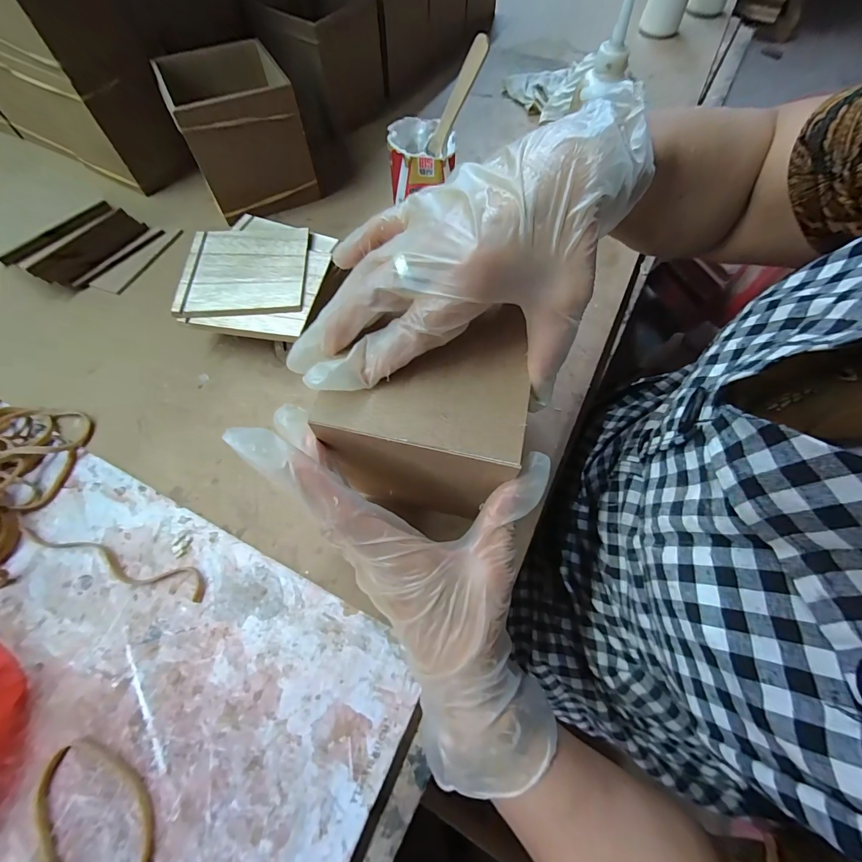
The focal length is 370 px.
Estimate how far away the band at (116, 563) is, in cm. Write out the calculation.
Edge pixels: (23, 532), (207, 583)
Physical size ≈ 13.4 cm
Apparent size = √((207 − 23)² + (583 − 532)²) = 191 px
Depth = focal length × physical size / apparent size = 370 × 13.4 / 191 = 26.0 cm
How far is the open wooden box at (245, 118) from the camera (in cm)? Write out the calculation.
Edge pixels: (213, 46), (260, 214)
Physical size ≈ 18.9 cm
Apparent size = √((260 − 213)² + (214 − 46)²) = 174 px
Depth = focal length × physical size / apparent size = 370 × 18.9 / 174 = 40.2 cm
